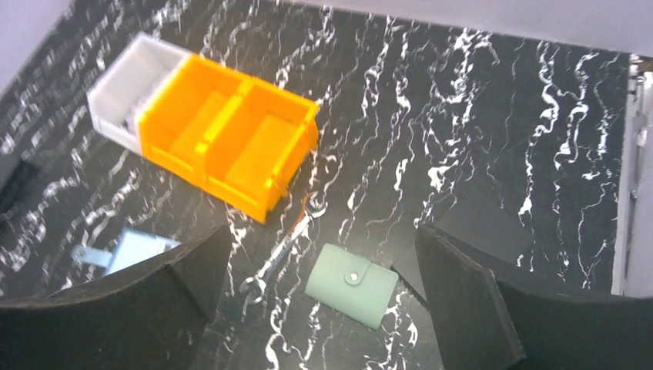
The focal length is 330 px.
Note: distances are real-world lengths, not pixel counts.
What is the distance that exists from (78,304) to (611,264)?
1.808ft

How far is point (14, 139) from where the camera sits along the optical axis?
0.627 m

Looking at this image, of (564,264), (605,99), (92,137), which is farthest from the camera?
(92,137)

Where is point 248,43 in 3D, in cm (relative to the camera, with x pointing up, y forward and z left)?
(27.7, 63.7, 15.1)

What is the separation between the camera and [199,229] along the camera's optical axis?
51.2 cm

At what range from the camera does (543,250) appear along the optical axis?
437mm

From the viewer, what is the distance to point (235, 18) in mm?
666

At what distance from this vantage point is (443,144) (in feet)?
1.672

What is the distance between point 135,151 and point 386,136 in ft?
1.336

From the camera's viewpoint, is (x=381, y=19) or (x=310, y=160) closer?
(x=310, y=160)

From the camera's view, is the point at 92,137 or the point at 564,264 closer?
the point at 564,264

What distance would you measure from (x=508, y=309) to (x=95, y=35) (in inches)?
35.33

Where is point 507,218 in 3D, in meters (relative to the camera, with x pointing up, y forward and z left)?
(-0.039, 0.433, -0.236)

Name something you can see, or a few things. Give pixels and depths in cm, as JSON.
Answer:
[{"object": "holder", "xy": [142, 247], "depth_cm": 50.3}]

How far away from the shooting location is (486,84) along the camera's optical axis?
1.764 feet

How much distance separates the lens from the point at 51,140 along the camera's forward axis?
614 millimetres

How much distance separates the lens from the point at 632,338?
0.159ft

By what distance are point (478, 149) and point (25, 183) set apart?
0.770m
